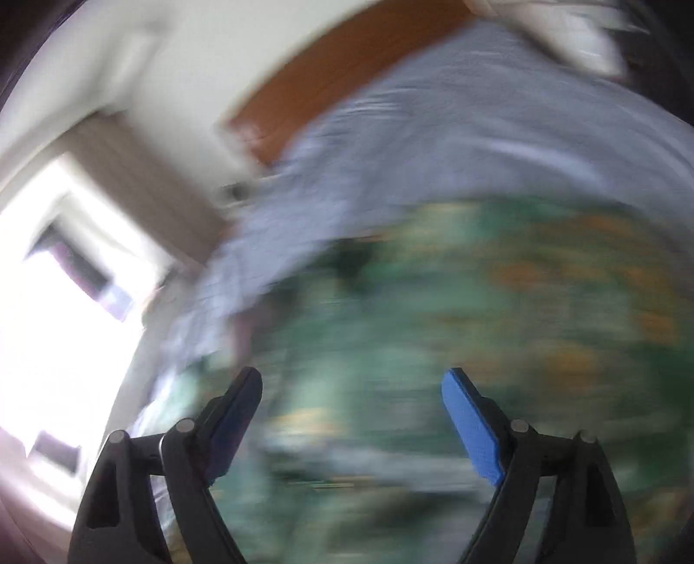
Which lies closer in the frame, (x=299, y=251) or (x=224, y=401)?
(x=224, y=401)

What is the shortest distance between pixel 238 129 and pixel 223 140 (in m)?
0.312

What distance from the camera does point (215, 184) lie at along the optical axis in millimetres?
2060

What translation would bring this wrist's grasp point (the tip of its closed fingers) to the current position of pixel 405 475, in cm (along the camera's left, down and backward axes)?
(-3.8, 8.6, -1.7)

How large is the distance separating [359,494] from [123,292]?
2.900 metres

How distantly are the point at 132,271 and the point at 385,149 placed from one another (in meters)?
2.560

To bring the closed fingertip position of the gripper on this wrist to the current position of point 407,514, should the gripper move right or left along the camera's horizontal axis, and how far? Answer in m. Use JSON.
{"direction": "right", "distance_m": 0.037}

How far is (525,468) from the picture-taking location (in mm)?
48

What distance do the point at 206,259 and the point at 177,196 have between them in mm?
666

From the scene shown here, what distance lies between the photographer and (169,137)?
1692mm

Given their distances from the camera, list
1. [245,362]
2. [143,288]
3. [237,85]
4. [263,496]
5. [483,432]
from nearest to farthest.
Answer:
[483,432] → [263,496] → [245,362] → [237,85] → [143,288]

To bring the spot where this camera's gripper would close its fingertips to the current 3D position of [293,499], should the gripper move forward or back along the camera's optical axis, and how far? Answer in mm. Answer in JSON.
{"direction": "forward", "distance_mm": 53}

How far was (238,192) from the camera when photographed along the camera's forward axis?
193.0 cm

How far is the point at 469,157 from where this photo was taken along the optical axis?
1.254 ft

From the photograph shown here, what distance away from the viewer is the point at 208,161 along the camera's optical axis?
189.4cm

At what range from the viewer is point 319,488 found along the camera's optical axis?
0.182 metres

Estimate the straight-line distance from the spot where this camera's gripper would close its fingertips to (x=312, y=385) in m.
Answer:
0.116

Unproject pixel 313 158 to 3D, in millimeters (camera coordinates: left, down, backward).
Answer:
(151, -610, -1076)

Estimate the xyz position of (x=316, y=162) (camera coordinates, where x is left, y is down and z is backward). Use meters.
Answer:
(0.128, -0.550, -1.006)

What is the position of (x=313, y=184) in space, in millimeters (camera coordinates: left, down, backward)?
(108, -353, -798)

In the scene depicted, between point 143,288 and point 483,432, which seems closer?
point 483,432

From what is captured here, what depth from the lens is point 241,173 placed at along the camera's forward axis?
6.476 ft

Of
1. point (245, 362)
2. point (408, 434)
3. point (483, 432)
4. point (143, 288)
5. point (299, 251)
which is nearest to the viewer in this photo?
point (483, 432)

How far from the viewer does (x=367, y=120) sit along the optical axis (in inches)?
40.74

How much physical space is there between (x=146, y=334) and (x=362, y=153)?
1.888 m

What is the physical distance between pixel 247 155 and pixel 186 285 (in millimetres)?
1132

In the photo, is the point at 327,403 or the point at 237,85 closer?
the point at 327,403
